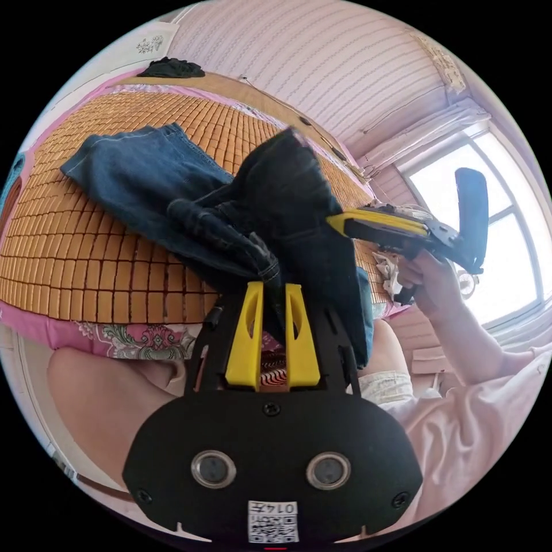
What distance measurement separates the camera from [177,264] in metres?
0.209

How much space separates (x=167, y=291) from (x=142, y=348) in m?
0.094

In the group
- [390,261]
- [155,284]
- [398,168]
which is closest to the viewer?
[155,284]

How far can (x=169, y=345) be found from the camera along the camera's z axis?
0.627 feet

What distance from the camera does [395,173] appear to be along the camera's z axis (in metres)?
1.560

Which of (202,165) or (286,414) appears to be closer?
(286,414)

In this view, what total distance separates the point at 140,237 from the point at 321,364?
271 millimetres

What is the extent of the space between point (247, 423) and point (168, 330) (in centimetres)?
20.4

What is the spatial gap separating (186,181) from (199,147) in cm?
13.6

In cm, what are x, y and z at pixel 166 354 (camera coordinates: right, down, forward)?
(-16.5, 10.9, 19.3)

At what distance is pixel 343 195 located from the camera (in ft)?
2.462

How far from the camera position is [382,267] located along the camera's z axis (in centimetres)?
66.2

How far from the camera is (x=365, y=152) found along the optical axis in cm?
168.7

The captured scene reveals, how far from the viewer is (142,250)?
181mm

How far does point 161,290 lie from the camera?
18.7cm

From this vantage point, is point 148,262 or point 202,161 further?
point 202,161

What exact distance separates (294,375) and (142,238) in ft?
0.856

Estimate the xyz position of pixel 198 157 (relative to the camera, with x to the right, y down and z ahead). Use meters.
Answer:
(-0.170, -0.264, 0.261)

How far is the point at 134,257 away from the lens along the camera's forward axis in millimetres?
172

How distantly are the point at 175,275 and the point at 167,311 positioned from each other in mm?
52

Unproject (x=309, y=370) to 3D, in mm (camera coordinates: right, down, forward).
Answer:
(14, 40, 64)

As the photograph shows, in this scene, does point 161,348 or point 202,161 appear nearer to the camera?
point 161,348

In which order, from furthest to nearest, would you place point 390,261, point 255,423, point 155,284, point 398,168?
point 398,168 > point 390,261 > point 155,284 > point 255,423
